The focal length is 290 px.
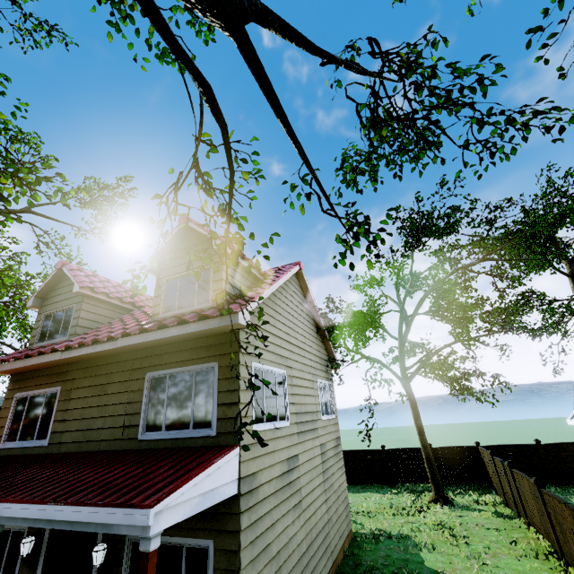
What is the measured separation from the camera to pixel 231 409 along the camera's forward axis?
5.63 meters

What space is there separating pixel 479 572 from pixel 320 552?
14.2 feet

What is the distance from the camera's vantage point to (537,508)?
343 inches

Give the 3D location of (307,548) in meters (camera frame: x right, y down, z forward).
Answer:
(0.49, 6.34, 6.96)

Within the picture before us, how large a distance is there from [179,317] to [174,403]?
1866mm

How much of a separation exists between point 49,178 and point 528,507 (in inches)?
640

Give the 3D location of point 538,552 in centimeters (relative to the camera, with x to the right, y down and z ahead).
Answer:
(747, 790, 852)

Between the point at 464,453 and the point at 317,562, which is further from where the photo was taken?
the point at 464,453

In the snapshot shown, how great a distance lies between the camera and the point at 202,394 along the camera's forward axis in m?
6.06

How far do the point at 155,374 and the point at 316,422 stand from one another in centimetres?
553

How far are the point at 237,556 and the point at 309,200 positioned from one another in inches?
246

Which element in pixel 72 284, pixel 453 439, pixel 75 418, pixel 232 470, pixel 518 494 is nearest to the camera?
pixel 232 470

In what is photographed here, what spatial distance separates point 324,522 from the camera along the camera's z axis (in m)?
8.28

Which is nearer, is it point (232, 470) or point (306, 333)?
point (232, 470)

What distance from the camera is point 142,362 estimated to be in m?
6.93

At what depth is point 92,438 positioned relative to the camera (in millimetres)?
6699

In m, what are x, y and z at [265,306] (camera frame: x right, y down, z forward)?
(-0.59, 0.52, 7.73)

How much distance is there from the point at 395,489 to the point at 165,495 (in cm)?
1715

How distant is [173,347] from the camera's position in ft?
22.1

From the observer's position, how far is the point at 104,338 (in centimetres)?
713

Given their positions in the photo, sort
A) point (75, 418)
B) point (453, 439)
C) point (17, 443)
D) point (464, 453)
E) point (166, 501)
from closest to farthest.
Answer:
point (166, 501), point (75, 418), point (17, 443), point (464, 453), point (453, 439)

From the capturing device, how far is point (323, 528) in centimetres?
815

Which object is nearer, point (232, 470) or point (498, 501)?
point (232, 470)
